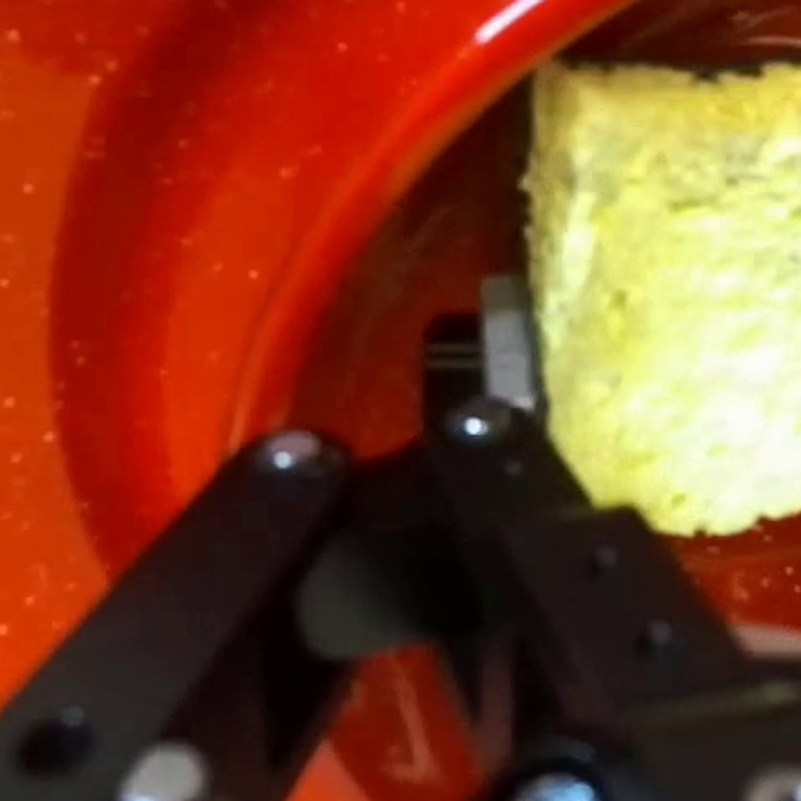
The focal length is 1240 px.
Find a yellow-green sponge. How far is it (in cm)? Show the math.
Location: (727, 270)
Edges: (729, 70), (758, 523)
Size in pixels = √((758 − 729)² + (523 − 70)²) = 454 px
Real size ≈ 6.3 cm
Distance = focal length × real size ÷ size in pixels = 1240 × 6.3 ÷ 454 = 17.2 cm
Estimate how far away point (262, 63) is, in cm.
17.3
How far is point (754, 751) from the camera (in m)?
0.077
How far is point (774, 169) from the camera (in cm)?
15.4
